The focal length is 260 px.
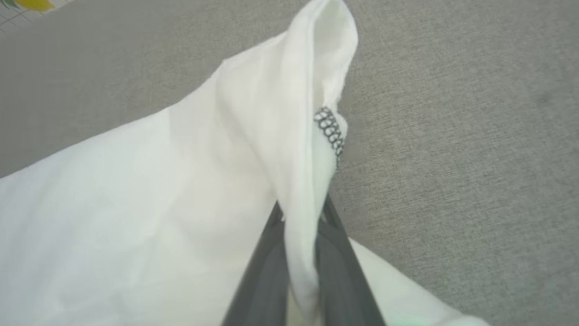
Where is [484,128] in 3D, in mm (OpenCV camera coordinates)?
(112, -20, 144)

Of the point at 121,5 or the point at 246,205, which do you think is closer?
the point at 246,205

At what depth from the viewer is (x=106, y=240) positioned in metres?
0.164

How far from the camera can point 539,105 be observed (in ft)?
0.463

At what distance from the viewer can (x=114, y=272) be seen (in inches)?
6.22

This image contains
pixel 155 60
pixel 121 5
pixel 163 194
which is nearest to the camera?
pixel 163 194

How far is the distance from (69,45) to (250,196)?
272 mm

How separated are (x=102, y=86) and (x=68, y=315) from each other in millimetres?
176

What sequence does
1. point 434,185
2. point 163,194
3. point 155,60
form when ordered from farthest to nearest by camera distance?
point 155,60, point 163,194, point 434,185

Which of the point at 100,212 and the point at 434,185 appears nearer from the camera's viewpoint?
the point at 434,185

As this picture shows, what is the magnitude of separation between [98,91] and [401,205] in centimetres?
25.4

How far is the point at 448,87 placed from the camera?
0.511 feet

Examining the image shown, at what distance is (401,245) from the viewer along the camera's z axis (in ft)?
0.445

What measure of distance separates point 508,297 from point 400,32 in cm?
16.7

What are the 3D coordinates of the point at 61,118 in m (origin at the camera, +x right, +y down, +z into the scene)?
(-0.197, -0.039, 0.221)

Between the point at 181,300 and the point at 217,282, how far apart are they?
0.079 ft

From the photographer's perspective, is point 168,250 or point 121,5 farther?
point 121,5

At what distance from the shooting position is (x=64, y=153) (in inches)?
7.56

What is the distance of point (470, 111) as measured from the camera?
149mm

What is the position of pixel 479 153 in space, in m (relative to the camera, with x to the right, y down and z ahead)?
(0.106, -0.006, 0.141)

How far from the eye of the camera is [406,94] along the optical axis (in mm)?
159

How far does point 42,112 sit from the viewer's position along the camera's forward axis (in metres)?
0.230

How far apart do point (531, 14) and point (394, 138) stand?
0.129 metres
